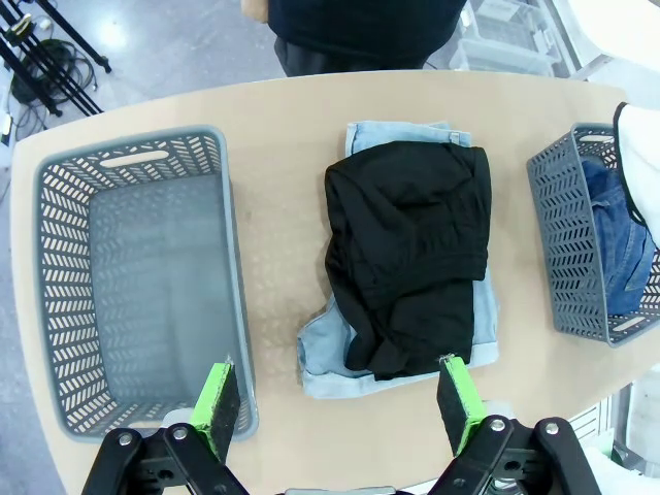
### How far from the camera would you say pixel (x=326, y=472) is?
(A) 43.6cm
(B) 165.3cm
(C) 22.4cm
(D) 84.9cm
A

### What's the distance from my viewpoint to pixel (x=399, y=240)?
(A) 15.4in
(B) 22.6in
A

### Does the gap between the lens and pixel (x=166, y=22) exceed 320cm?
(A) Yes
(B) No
B

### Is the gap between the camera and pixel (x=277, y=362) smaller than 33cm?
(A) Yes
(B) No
B

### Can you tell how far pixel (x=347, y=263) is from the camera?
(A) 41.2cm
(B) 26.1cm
A

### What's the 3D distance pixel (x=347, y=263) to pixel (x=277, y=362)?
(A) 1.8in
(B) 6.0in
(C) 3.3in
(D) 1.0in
B

